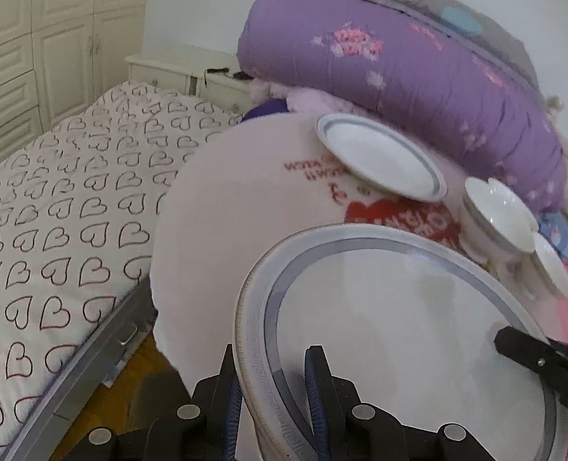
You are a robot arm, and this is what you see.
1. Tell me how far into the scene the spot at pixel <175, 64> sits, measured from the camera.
1379 millimetres
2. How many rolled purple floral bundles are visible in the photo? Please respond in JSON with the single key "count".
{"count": 1}
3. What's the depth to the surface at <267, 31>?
776 millimetres
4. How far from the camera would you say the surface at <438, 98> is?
746 millimetres
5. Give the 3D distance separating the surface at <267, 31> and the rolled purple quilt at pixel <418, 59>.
435 millimetres
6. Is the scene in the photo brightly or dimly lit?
The scene is brightly lit.
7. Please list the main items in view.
Plates, cups, table, patterned bedding, purple floral bundle, cabinets
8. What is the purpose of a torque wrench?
A torque wrench is used to tighten a fastener to a specified torque.
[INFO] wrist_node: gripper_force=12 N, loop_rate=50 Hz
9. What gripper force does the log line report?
12 N
